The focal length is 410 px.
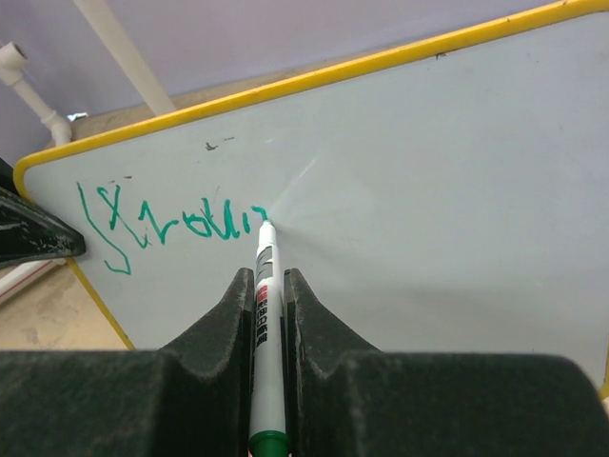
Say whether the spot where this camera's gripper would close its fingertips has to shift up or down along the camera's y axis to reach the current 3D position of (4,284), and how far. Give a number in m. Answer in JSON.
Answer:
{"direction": "down", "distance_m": 0.041}

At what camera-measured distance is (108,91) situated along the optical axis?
2.532ft

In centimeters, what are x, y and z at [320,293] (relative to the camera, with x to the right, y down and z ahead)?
(0.8, 3.5, 22.1)

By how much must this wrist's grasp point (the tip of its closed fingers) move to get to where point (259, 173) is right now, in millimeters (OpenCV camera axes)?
(-8, -53, 41)

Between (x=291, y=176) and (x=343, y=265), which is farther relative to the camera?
(x=343, y=265)

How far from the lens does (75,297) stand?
1.527 feet

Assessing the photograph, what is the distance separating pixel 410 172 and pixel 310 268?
0.07 meters

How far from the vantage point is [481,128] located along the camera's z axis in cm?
15.9

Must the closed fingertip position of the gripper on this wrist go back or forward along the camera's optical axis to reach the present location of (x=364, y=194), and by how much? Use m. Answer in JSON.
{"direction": "forward", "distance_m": 0.036}

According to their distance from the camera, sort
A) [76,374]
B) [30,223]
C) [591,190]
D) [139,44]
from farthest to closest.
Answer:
[139,44] → [30,223] → [591,190] → [76,374]

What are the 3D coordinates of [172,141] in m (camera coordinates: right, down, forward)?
(-0.061, -0.040, 0.188)

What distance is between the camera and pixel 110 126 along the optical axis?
2.385 ft

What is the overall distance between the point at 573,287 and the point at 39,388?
0.689ft

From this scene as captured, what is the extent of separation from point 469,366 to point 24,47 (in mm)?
937

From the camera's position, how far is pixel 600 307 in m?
0.19

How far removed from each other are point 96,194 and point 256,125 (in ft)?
0.34

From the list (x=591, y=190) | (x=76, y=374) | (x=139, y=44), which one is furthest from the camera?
(x=139, y=44)

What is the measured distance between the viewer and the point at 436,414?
3.4 cm

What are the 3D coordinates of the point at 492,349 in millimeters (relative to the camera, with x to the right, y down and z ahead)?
(97, 63, 220)

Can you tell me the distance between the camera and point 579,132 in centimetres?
15.4

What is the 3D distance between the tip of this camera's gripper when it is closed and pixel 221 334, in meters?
0.05

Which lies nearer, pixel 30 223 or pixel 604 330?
pixel 604 330

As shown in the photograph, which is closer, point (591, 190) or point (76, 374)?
point (76, 374)

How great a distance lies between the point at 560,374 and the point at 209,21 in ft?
2.30

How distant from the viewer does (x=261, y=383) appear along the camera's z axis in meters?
0.09

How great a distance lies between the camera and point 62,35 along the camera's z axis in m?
0.69
